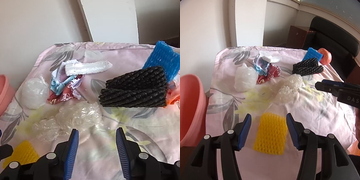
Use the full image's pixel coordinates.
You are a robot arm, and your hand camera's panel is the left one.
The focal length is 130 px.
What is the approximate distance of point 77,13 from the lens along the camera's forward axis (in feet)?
2.008

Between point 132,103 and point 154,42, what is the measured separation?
3.621 ft

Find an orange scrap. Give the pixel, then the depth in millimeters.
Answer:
[179,93], 144 millimeters

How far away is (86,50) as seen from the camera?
1.055 feet

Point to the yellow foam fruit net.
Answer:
(25, 152)

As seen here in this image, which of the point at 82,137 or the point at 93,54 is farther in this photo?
the point at 93,54

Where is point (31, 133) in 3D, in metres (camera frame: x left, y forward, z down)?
(0.110, 0.212, 0.078)

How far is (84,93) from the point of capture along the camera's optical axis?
23.9 centimetres

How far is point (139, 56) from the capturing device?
26.5 centimetres

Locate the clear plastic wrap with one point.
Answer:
(75,120)

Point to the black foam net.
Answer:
[136,90]

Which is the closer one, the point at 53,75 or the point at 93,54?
the point at 53,75

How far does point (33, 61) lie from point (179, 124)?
787 mm

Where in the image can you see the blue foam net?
(165, 59)

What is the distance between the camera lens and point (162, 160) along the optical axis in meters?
0.126

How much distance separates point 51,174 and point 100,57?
27.4 centimetres

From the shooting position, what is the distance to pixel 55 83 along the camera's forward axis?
0.814 ft

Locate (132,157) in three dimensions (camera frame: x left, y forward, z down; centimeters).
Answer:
(-2.8, 7.4, 4.5)

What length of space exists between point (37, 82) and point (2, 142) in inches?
6.07

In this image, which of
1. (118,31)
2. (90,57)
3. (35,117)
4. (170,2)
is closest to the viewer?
(35,117)

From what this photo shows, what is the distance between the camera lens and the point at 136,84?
0.173 meters

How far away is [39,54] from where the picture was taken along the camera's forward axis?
2.326 ft
